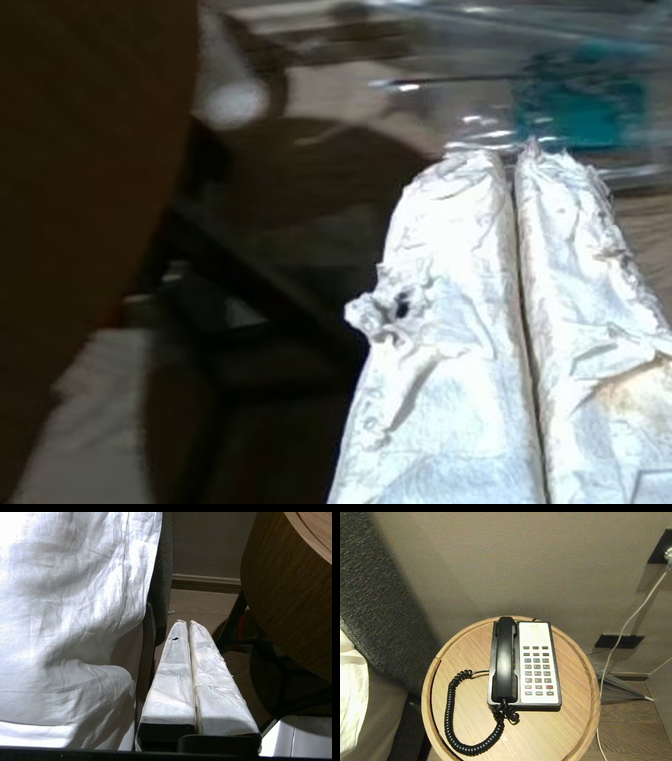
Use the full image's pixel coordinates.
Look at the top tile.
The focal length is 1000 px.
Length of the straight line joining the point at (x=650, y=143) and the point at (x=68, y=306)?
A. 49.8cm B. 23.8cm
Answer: A
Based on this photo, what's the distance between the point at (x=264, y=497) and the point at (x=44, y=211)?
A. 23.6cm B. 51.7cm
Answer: B
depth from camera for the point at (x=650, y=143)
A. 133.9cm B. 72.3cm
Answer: B
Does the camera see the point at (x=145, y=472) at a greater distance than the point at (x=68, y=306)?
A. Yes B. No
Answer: A
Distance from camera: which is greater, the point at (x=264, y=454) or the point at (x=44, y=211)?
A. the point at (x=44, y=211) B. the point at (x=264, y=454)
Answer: B
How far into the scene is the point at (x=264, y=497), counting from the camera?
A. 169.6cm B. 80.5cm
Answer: B
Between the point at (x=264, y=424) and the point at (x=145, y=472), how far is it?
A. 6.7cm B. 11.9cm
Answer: B
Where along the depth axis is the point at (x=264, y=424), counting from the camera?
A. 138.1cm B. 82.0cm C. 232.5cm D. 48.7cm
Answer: B
